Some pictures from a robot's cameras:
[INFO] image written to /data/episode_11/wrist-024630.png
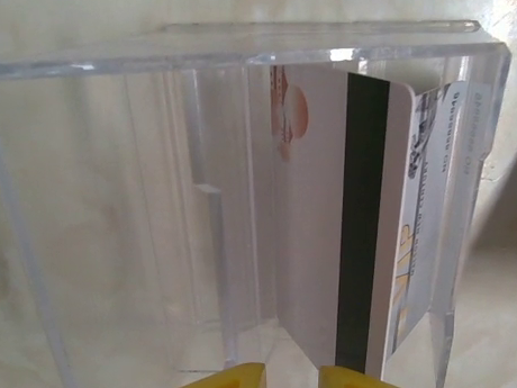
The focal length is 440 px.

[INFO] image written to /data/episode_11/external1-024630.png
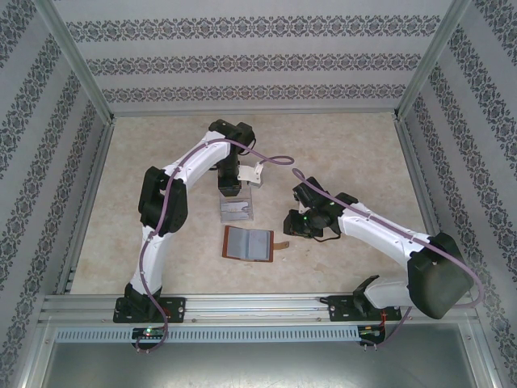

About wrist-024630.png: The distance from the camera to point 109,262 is 6.2 inches.
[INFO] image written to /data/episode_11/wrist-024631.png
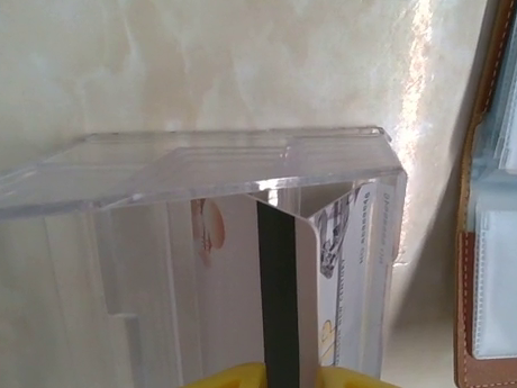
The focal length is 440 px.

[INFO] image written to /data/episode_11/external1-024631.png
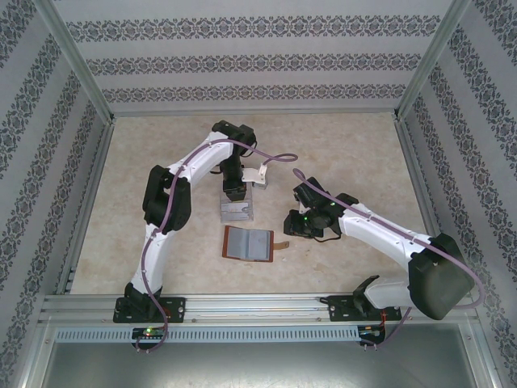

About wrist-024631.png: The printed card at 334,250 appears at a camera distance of 4.7 inches.
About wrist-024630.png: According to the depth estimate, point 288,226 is 5.5 inches from the camera.
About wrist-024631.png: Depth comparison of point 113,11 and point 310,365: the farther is point 113,11.
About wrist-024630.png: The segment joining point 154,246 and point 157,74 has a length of 2.3 inches.
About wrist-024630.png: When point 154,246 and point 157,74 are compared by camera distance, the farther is point 154,246.
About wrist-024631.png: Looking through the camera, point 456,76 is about 5.8 inches away.
